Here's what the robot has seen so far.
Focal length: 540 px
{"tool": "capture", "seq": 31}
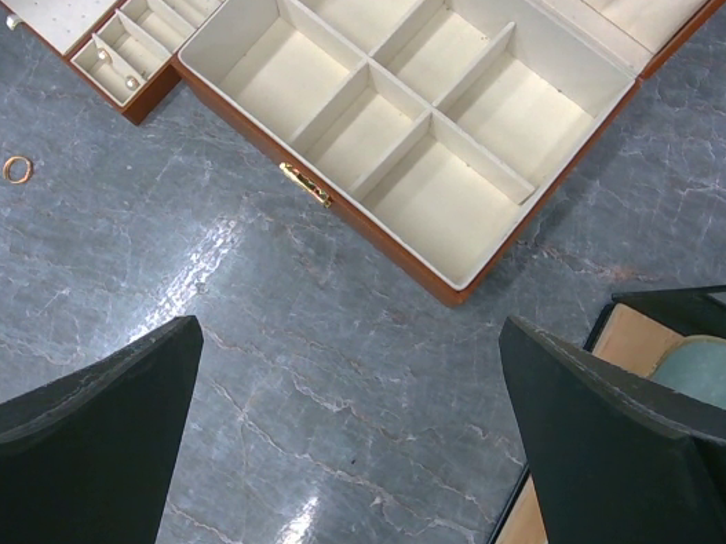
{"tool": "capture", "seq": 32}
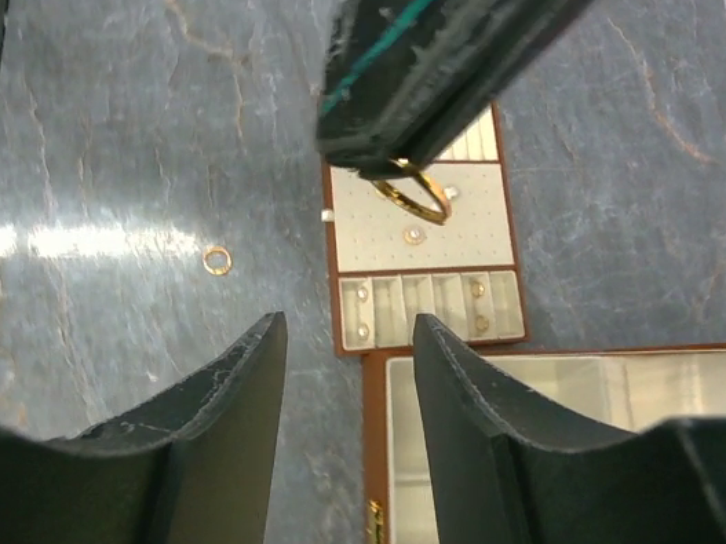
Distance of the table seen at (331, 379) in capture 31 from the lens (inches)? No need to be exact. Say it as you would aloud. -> Fourteen inches.
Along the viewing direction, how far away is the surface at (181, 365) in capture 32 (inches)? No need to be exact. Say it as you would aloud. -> Fifteen inches.
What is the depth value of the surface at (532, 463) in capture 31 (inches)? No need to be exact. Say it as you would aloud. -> Five inches.
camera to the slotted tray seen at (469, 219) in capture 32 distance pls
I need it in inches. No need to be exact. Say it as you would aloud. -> Seventeen inches.
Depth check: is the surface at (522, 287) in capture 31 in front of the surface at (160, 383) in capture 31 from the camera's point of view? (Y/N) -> N.
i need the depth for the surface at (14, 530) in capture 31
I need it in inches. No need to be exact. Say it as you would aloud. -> Three inches.
